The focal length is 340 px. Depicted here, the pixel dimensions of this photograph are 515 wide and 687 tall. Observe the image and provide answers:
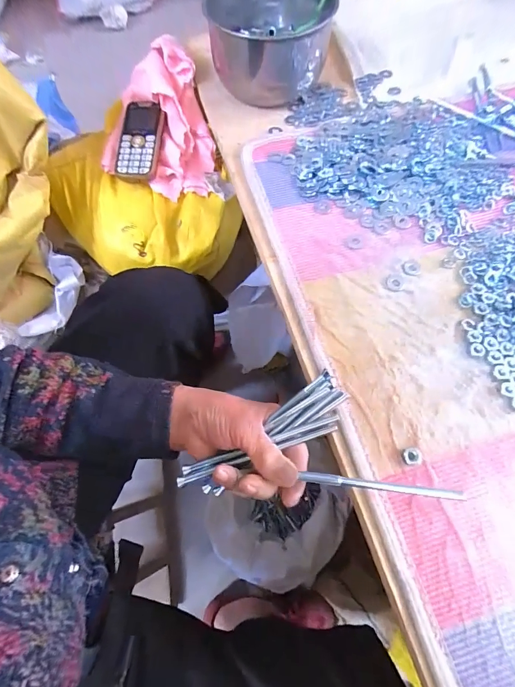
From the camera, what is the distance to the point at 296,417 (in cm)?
29.2

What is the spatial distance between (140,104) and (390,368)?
50.4 centimetres

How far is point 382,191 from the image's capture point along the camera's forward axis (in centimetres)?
41.0

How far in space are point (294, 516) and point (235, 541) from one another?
0.521 ft

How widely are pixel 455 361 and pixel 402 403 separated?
0.073 metres

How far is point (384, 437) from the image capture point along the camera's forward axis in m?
0.307

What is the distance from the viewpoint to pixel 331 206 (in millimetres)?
410

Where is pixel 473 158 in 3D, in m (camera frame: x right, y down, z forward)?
(0.278, -0.238, 0.443)

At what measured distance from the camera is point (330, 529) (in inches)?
22.09

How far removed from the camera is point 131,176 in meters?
0.486

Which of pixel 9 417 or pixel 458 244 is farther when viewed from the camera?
pixel 458 244

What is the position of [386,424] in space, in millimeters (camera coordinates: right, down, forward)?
(117, 73, 312)

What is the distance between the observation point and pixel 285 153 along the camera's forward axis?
444mm

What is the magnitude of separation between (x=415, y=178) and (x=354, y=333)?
0.219m

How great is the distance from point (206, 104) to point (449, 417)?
49.3 cm

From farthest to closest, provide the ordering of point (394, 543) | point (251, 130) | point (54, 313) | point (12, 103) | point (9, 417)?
point (54, 313)
point (251, 130)
point (12, 103)
point (9, 417)
point (394, 543)

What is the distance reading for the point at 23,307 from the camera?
22.55 inches

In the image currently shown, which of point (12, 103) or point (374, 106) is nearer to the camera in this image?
point (12, 103)

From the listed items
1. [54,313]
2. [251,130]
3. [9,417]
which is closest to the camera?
[9,417]

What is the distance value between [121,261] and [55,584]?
1.295ft

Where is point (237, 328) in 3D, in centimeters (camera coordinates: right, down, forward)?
(-3.8, -3.0, 66.3)

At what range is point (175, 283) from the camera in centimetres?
42.0

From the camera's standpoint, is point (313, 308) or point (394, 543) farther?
point (313, 308)
